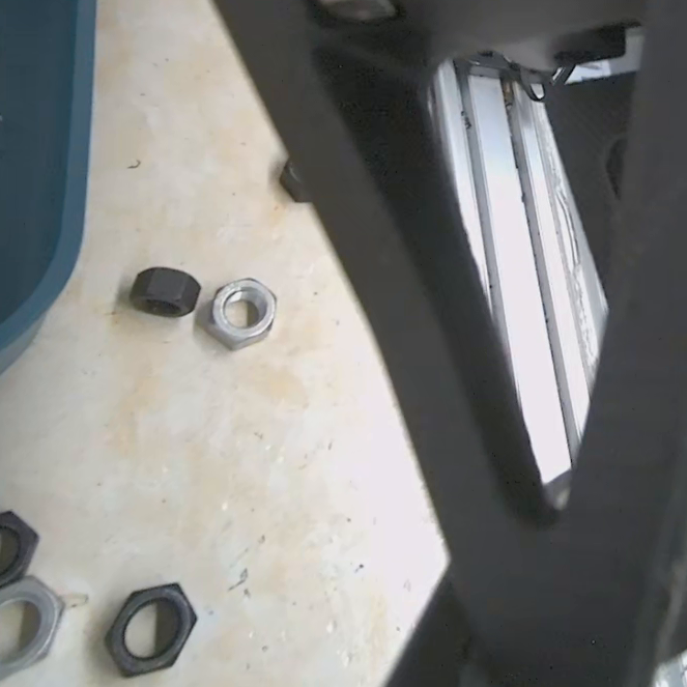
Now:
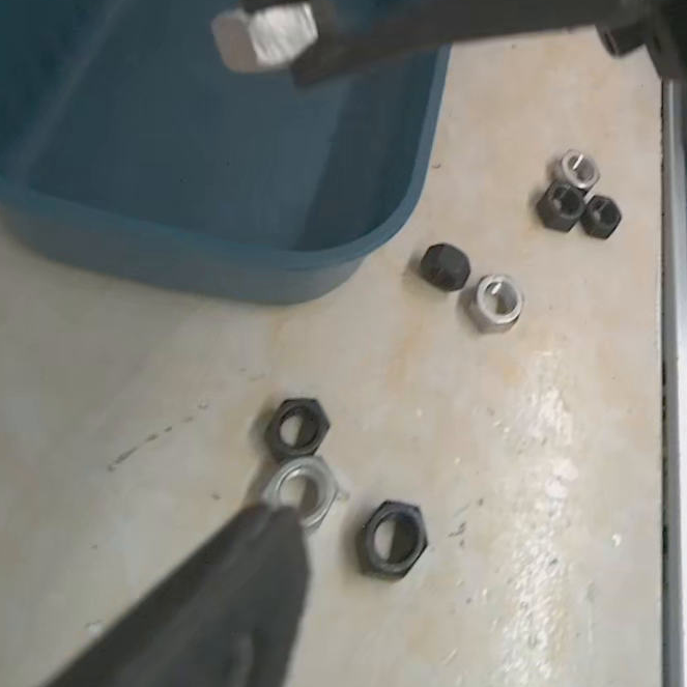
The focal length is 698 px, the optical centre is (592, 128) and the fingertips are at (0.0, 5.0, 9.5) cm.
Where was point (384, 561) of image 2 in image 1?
[144, 657]
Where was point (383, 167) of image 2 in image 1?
[48, 195]
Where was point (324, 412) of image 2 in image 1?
[26, 523]
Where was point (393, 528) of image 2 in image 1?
[153, 613]
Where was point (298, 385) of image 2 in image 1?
out of view
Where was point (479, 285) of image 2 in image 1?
[215, 299]
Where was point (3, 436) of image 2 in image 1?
out of view
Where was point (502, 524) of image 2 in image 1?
[292, 553]
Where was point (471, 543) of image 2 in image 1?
[258, 587]
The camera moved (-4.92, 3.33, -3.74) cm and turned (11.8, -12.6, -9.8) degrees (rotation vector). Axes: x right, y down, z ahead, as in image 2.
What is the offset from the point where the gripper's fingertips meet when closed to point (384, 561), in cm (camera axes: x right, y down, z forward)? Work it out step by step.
Match in image 1: (144, 657)
Lens distortion: small
Without the rotation = (144, 657) rotated by (-11.8, 12.6, 9.8) degrees = (185, 748)
Shift in x = 185 - 384 = -199 px
Pixels from centre = 185 - 592 = -407 px
Depth = (focal length · move right - pixels from centre · move ahead) / shift = (698 · (-4.92) - (-407) · (-3.74)) / (-199) = (-3434.16 - 1522.18) / (-199) = -4956.34 / (-199) = 24.9 cm
Right of the camera ≈ -7.5 cm
Down from the camera ≈ 14.4 cm
Offset = (right, down, depth) - fingertips = (-7.5, 14.4, 24.9) - (0.0, 5.0, 9.5) = (-7.5, 9.4, 15.4) cm
Between the fingers? no
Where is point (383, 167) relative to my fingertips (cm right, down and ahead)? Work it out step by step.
Match in image 1: (48, 195)
Lens distortion: small
Without the rotation = (48, 195) rotated by (-11.8, 12.6, 9.8) degrees = (237, 253)
Shift in x = 237 - 383 = -146 px
Pixels from centre = 237 - 592 = -355 px
Depth = (focal length · move right - pixels from centre · move ahead) / shift = (698 · (-4.92) - (-355) · (-3.74)) / (-146) = (-3434.16 - 1327.7) / (-146) = -4761.86 / (-146) = 32.6 cm
Right of the camera = (x - centre x) · depth / focal length = (383 - 592) · 32.6 / 698 = -9.8 cm
Down from the camera = (y - centre y) · depth / focal length = (167 - 128) · 32.6 / 698 = 1.8 cm
Offset = (right, down, depth) - fingertips = (-9.8, 1.8, 32.6) - (0.0, 5.0, 9.5) = (-9.8, -3.2, 23.1) cm
Between the fingers? no
